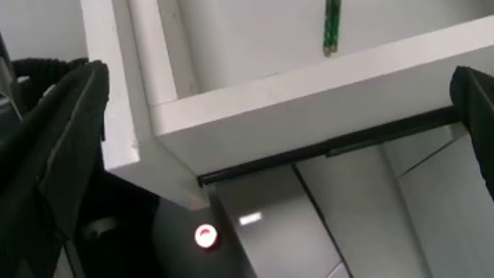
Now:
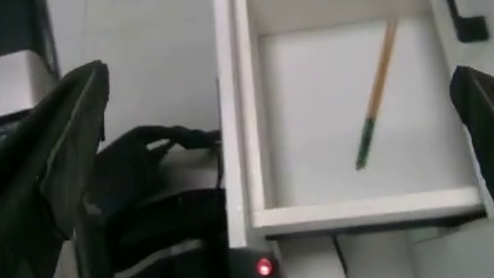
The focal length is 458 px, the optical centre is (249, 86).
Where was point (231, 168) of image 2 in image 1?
[101, 19]
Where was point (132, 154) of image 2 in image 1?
out of view
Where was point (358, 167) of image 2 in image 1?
[328, 50]
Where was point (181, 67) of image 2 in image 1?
[75, 14]
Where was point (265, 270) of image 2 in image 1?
[208, 240]
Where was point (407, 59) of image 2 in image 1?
out of view
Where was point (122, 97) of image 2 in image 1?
hidden
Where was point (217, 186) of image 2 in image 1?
hidden
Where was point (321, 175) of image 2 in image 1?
[272, 69]
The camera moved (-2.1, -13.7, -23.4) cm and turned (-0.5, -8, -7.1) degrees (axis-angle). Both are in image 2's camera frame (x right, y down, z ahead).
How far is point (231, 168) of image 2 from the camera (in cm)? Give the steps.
Match in image 1: (101, 19)
Lens distortion: small
Without the rotation = (101, 19) rotated by (0.5, 8, 7.1) degrees = (178, 4)
Shift in y = 4 − 168 = -164 px
Pixels from centre = 4 − 86 = -82 px
Depth = (focal length × move down − pixels from centre × move ahead) / shift = (458 × (-13.7) − (-82) × (-23.4)) / (-164) = (-6274.6 − 1918.8) / (-164) = -8193.4 / (-164) = 50.0 cm
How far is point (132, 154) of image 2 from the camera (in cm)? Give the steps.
Match in image 1: out of view, so can't triangulate
Estimated depth ≈ 83.4 cm
